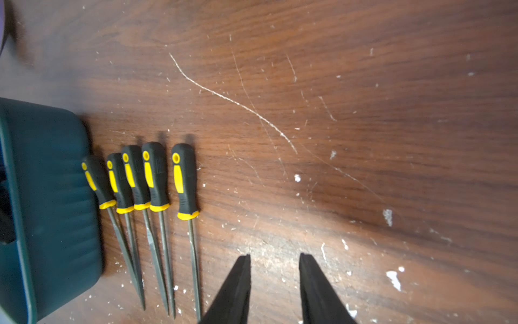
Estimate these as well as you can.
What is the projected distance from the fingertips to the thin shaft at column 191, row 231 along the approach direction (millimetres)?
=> 63
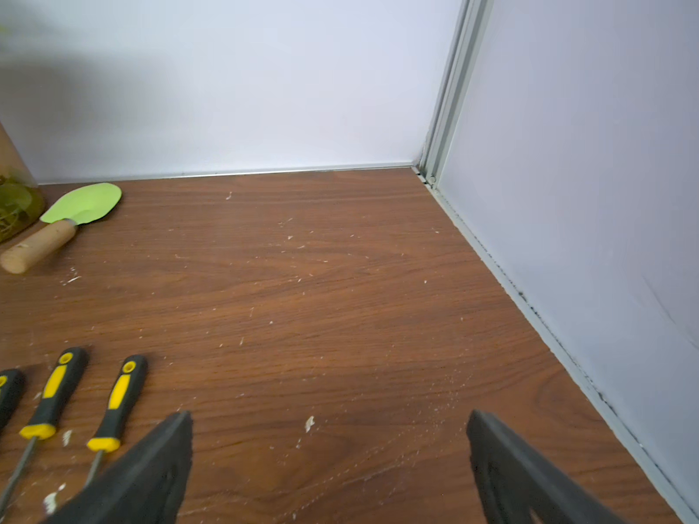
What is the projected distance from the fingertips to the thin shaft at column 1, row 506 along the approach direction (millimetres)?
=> 37
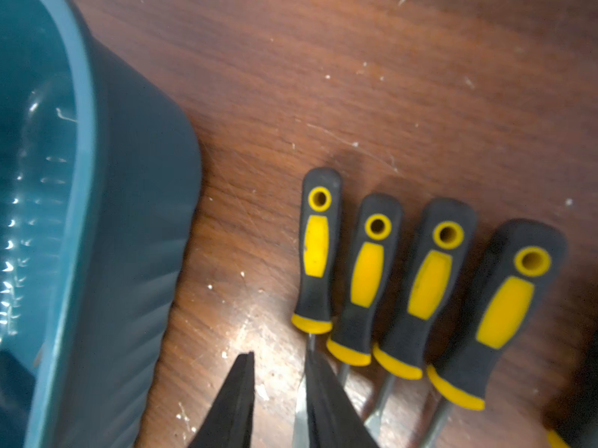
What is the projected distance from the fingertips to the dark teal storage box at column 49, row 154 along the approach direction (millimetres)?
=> 109
